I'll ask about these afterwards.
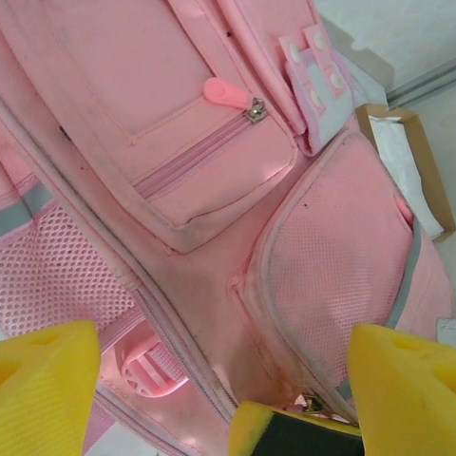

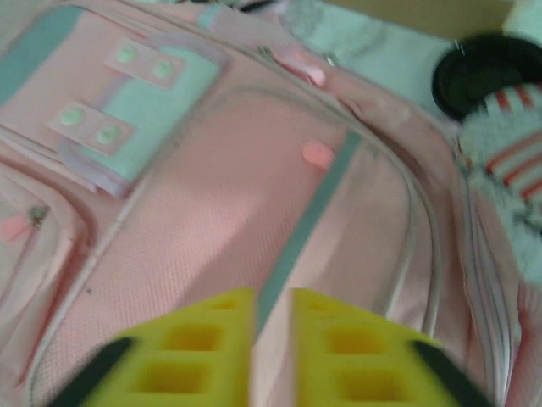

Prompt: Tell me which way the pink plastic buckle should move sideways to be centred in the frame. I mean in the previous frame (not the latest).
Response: right

